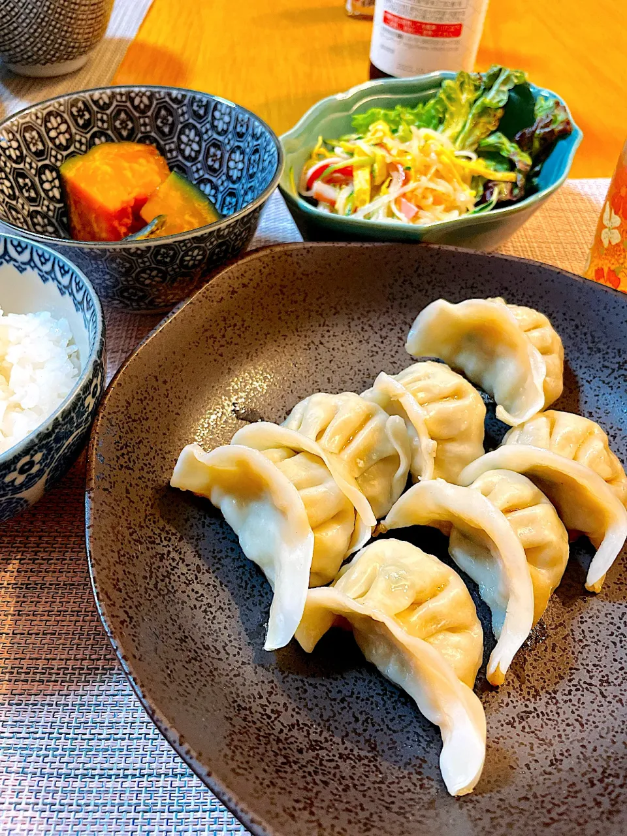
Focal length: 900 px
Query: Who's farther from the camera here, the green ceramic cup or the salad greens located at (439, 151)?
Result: salad greens
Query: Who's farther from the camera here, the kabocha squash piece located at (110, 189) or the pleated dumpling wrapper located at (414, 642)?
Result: kabocha squash piece
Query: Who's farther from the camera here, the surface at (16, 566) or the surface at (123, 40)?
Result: surface at (123, 40)
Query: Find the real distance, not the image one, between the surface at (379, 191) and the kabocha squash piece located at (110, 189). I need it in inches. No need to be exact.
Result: 5
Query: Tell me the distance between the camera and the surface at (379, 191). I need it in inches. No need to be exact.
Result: 17
